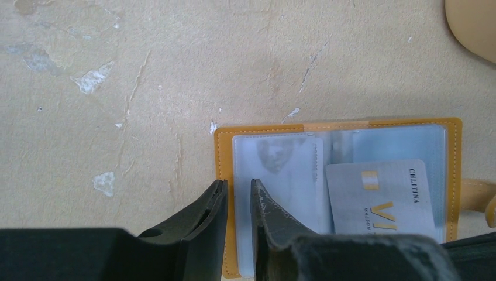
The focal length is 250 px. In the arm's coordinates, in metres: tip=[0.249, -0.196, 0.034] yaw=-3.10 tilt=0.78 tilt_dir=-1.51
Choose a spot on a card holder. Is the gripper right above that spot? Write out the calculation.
Card holder: at (286, 154)
Going straight down, the gripper lands at: (240, 179)
Offset right in the image ≈ 0.031 m
Offset up in the image ≈ 0.017 m
Image right, in the arm's axes = (cos(yaw), sin(yaw)) = (cos(-3.10), sin(-3.10)) = (-0.999, -0.042)
Image up, in the arm's axes = (-sin(yaw), cos(yaw)) = (0.042, -0.999)
Move = offset right × image right + offset up × image up = 0.031 × (-0.999, -0.042) + 0.017 × (0.042, -0.999) = (-0.030, -0.018) m
Goal = tip + move = (0.249, -0.196) + (-0.030, -0.018) = (0.219, -0.214) m
Length of the move = √((-0.030)² + (-0.018)²) = 0.035 m
Lined up (within 0.02 m)? 0.035 ≥ 0.02, so no
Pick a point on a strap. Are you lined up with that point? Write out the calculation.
Strap: at (478, 189)
Going straight down, the gripper lands at: (240, 179)
Offset right in the image ≈ 0.157 m
Offset up in the image ≈ -0.006 m
Image right, in the arm's axes = (cos(yaw), sin(yaw)) = (cos(-3.10), sin(-3.10)) = (-0.999, -0.042)
Image up, in the arm's axes = (-sin(yaw), cos(yaw)) = (0.042, -0.999)
Move = offset right × image right + offset up × image up = 0.157 × (-0.999, -0.042) + (-0.006) × (0.042, -0.999) = (-0.157, -0.001) m
Goal = tip + move = (0.249, -0.196) + (-0.157, -0.001) = (0.092, -0.197) m
Length of the move = √((-0.157)² + (-0.001)²) = 0.157 m
Lined up (within 0.02 m)? 0.157 ≥ 0.02, so no
